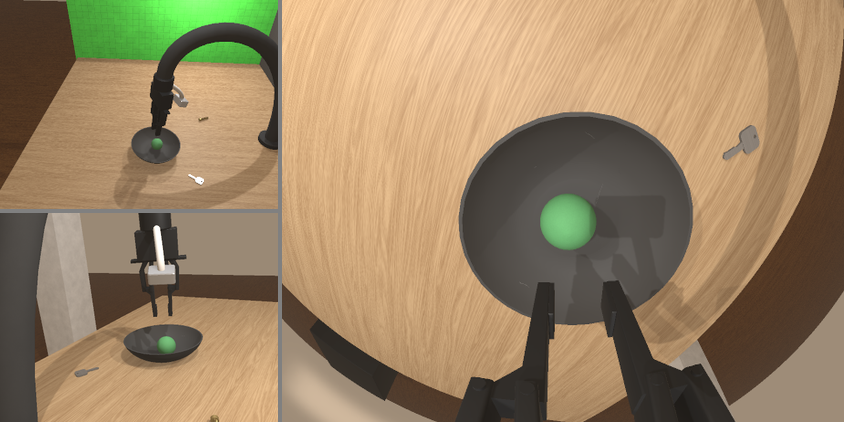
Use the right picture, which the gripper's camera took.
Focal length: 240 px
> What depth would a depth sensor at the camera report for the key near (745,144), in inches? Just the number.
6.9
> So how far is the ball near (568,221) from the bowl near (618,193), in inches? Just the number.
2.3
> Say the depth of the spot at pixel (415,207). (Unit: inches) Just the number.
7.9
